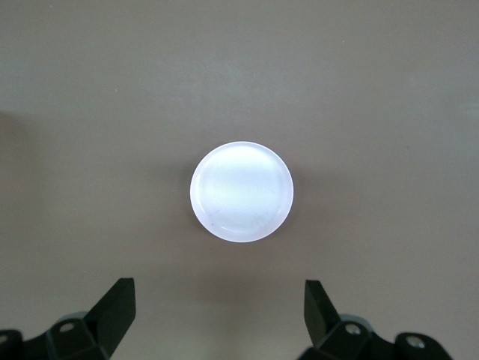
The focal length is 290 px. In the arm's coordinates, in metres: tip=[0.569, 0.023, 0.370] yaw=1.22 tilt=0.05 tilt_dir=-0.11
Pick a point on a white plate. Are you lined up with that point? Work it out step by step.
White plate: pixel (242, 181)
Spot straight below the gripper: (230, 180)
Offset right in the image ≈ 0.020 m
Offset up in the image ≈ -0.002 m
Image right, in the arm's axes = (cos(yaw), sin(yaw)) = (cos(1.22), sin(1.22)) = (0.344, 0.939)
Image up, in the arm's axes = (-sin(yaw), cos(yaw)) = (-0.939, 0.344)
Move = offset right · image right + offset up · image up = 0.020 · (0.344, 0.939) + (-0.002) · (-0.939, 0.344) = (0.009, 0.018) m
New position = tip + move = (0.569, 0.023) + (0.009, 0.018) = (0.578, 0.041) m
Distance to move = √(0.009² + 0.018²) = 0.02012 m
Lined up (within 0.02 m)? 0.02012 ≥ 0.02, so no
